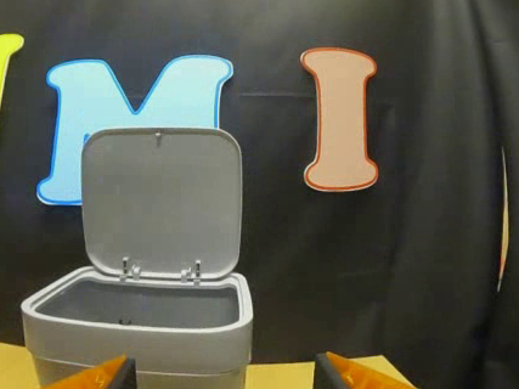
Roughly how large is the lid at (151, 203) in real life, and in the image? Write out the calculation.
Physical size ≈ 18.9 cm
Edge pixels: (82, 203), (241, 203)
Apparent size = 241 - 82 = 159 px
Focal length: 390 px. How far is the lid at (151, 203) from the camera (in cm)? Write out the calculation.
Distance from the camera = focal length · physical size / apparent size = 390 · 18.9 / 159 = 46.4 cm
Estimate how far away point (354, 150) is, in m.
0.677
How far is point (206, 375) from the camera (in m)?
0.266
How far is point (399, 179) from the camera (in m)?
0.699
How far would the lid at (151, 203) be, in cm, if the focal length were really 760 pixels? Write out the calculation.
Distance from the camera = focal length · physical size / apparent size = 760 · 18.9 / 159 = 90.3 cm
